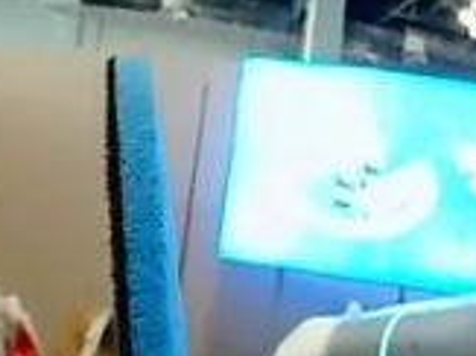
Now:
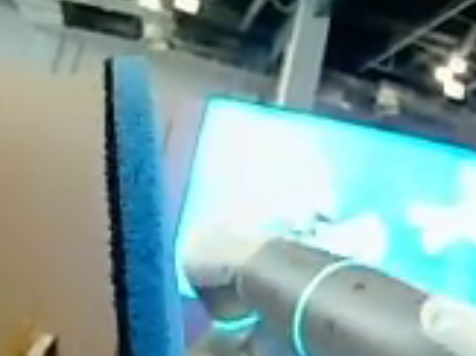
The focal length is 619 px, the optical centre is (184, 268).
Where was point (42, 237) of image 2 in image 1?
[86, 216]
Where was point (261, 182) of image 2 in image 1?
[304, 139]
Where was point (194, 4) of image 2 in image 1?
out of view
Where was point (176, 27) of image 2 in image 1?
out of view
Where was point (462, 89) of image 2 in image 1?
out of view
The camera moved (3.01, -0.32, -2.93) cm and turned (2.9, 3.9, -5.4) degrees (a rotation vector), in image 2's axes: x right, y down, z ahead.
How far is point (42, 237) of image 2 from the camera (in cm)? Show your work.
Same point in image 1: (86, 216)
Lens distortion: small
Without the rotation = (86, 216) rotated by (-2.9, -3.9, 5.4) degrees = (47, 236)
Parallax in x = 47 - 42 = 5 px, too small to triangulate
Depth by eye ~ 229.8 cm
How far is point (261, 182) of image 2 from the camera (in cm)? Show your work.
Same point in image 1: (304, 139)
Lens distortion: small
Without the rotation = (304, 139) rotated by (-2.9, -3.9, 5.4) degrees = (270, 182)
Parallax in x = 270 - 261 = 9 px, too small to triangulate
Depth by eye ~ 187.4 cm
